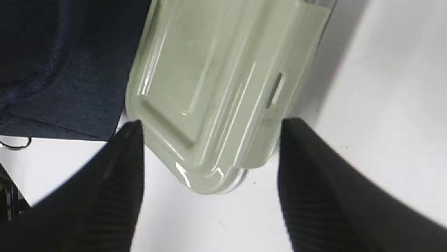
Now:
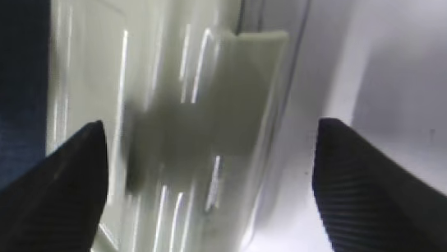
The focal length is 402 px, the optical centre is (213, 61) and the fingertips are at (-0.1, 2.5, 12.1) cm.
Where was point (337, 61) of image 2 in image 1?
[352, 31]
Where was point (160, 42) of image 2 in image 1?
[258, 7]
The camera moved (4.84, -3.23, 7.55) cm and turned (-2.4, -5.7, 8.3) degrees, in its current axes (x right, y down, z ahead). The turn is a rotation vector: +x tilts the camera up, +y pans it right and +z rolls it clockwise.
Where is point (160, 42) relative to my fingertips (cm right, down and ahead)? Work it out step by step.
In image 1: (258, 7)
Lens distortion: small
Corrected for the turn = (258, 7) rotated by (2.4, 5.7, -8.3) degrees = (290, -20)
Disparity in x = 290 - 160 = 130 px
Pixels from centre = 290 - 213 = 77 px
Depth = (focal length * move right - pixels from centre * move ahead) / disparity = (402 * 4.84 - 77 * 7.55) / 130 = (1945.68 - 581.35) / 130 = 1364.33 / 130 = 10.5 cm
Right of the camera = (x - centre x) * depth / focal length = (160 - 213) * 10.5 / 402 = -1.4 cm
Down from the camera = (y - centre y) * depth / focal length = (42 - 61) * 10.5 / 402 = -0.5 cm
Offset = (right, down, depth) - fingertips = (-1.4, -0.5, 10.5) - (-0.1, 2.5, 12.1) = (-1.3, -3.0, -1.6) cm
If I closed now, would that point be between the fingertips? no
